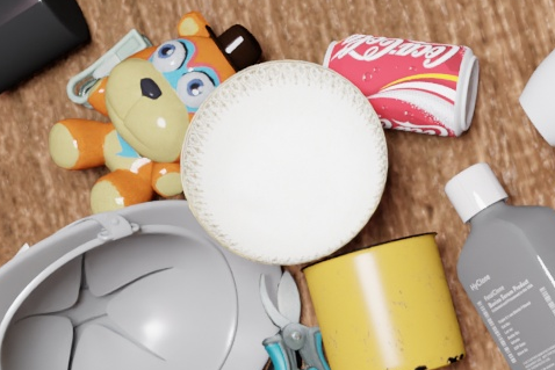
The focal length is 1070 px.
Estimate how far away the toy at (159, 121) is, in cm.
79.7
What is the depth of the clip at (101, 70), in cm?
83.4
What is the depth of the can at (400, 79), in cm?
77.0
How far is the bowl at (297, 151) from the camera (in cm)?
75.3
